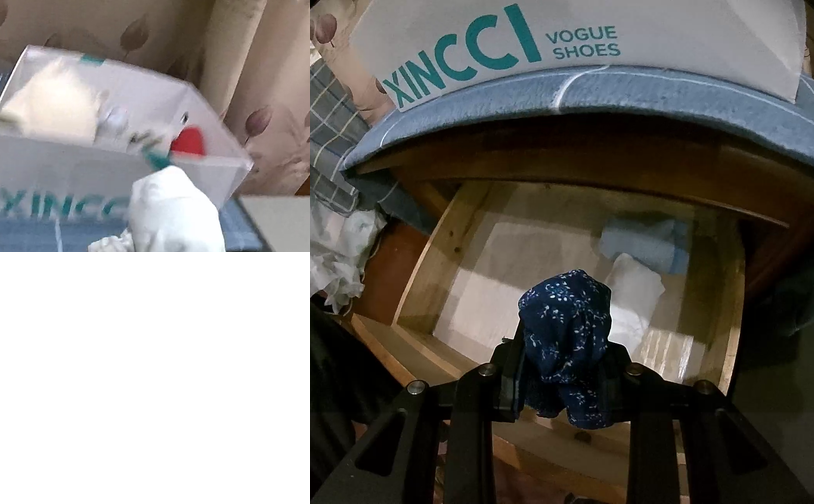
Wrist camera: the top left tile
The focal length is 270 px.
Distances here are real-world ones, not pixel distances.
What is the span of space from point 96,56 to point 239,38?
297 millimetres

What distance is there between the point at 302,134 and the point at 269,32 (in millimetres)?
299

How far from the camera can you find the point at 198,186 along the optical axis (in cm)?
30.4

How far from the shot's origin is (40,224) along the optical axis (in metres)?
0.259

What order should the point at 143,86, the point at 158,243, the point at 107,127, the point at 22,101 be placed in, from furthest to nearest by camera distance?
the point at 143,86, the point at 107,127, the point at 22,101, the point at 158,243

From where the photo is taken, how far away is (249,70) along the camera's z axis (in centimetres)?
57.7

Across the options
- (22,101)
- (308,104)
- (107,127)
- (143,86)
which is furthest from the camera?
(308,104)

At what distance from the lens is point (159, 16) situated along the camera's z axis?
519 millimetres

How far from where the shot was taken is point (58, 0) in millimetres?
458

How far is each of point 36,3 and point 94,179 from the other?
1.287 feet

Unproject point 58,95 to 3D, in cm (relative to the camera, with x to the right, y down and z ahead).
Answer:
(-9.5, -3.4, 25.7)

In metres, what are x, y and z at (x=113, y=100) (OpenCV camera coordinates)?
(-0.071, -0.045, 0.464)

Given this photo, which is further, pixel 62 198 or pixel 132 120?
pixel 132 120

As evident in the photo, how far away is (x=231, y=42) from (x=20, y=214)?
39.5cm

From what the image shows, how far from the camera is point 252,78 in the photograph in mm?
577

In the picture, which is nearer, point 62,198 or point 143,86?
point 62,198

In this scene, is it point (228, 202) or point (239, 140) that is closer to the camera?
point (228, 202)

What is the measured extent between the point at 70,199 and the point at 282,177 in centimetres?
72.4

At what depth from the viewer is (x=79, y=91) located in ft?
0.959

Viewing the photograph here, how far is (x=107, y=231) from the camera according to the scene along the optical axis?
28.6cm

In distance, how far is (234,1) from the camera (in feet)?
1.290

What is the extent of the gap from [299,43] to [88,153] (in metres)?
0.507

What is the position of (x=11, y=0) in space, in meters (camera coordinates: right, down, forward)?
(-0.270, -0.257, 0.428)
